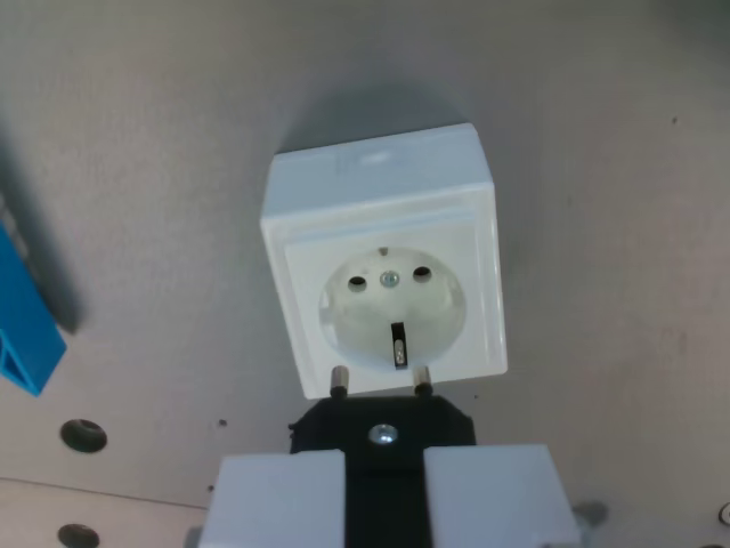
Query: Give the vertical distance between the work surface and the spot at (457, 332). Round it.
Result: 2 inches
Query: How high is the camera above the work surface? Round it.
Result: 8 inches
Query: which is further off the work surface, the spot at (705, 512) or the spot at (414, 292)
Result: the spot at (414, 292)
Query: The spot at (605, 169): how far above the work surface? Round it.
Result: 0 inches
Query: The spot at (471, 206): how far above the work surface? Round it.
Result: 2 inches
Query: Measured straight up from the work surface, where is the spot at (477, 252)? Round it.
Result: 2 inches
